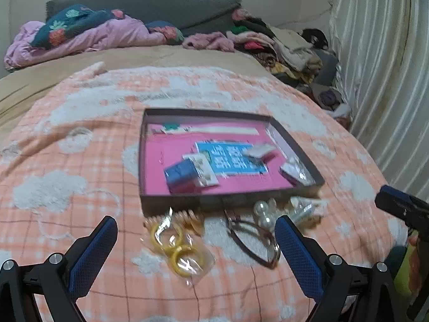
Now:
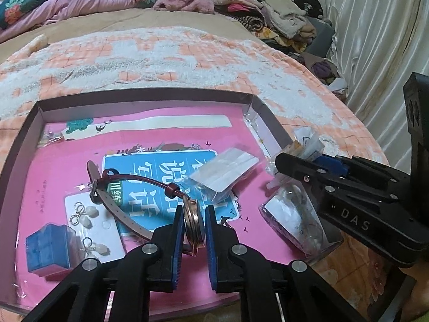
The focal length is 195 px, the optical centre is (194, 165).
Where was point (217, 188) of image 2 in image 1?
[257, 156]
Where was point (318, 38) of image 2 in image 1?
[324, 69]
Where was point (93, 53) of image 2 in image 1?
[156, 84]
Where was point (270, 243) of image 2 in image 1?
[286, 185]
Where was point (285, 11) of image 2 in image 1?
[294, 46]
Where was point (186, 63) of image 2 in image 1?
[225, 97]
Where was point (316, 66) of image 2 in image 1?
[322, 95]
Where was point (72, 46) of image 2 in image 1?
[132, 75]
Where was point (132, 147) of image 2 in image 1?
[209, 139]
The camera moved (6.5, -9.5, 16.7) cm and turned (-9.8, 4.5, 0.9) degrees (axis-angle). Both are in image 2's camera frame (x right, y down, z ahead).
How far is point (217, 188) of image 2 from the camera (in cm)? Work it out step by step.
Same point in image 1: (257, 156)
Lens distortion: small
Without the rotation = (257, 156) rotated by (9.8, -4.5, -0.9) degrees = (241, 122)
Parallax in y = 122 - 188 = -66 px
Pixels from centre = 122 - 165 = -43 px
Depth = (focal length · move down - pixels from centre · move ahead) / parallax = (195 · (-9.5) - (-43) · 16.7) / (-66) = (-1852.5 - (-718.1)) / (-66) = -1134.4 / (-66) = 17.2 cm
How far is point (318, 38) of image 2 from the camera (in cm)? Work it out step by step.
Same point in image 1: (324, 69)
Lens distortion: too large to triangulate
Estimated depth ≈ 119.7 cm
